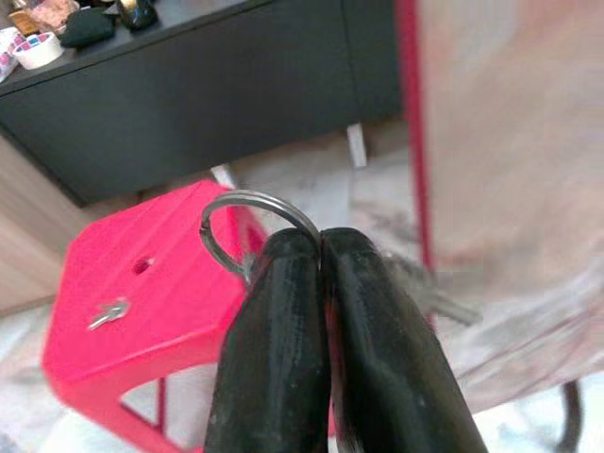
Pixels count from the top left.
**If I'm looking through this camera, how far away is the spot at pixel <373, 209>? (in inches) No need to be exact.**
The camera is 39 in from the spot at pixel <373, 209>.

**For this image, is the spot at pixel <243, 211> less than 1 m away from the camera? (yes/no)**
Yes

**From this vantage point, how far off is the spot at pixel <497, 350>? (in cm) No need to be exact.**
The camera is 32 cm from the spot at pixel <497, 350>.

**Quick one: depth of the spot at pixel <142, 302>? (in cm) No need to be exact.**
Estimated at 45 cm.

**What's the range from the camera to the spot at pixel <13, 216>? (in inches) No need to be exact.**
Roughly 32 in.

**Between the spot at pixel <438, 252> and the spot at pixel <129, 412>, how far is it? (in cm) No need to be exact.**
Somewhere around 48 cm.

